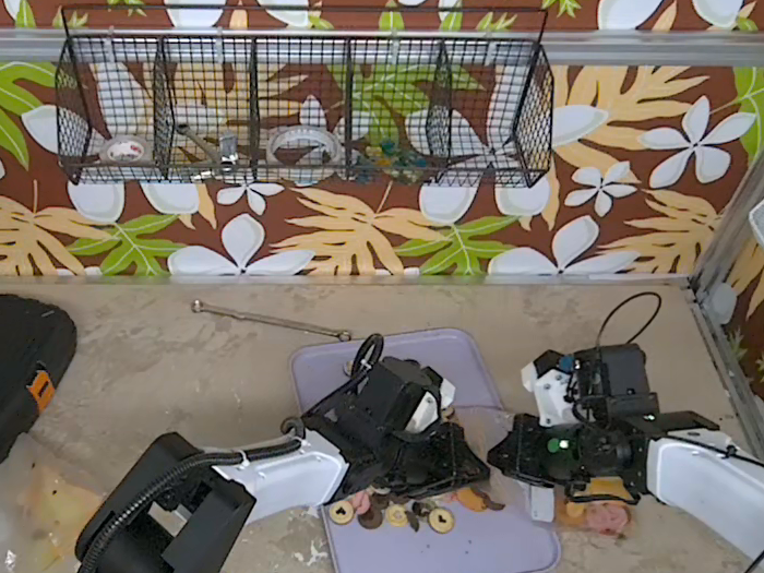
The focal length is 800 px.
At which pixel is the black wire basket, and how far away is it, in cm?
(418, 96), 98.8 cm
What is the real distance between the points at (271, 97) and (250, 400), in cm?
39.5
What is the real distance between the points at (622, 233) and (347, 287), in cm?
42.1
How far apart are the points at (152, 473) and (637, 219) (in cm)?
91.1
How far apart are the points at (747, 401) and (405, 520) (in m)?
0.568
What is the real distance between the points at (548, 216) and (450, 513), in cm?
49.3
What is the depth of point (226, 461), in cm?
62.2
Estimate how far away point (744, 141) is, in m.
1.079
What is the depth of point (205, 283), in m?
1.262
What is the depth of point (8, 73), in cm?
99.8
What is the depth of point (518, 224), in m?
1.197
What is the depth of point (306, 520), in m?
0.977
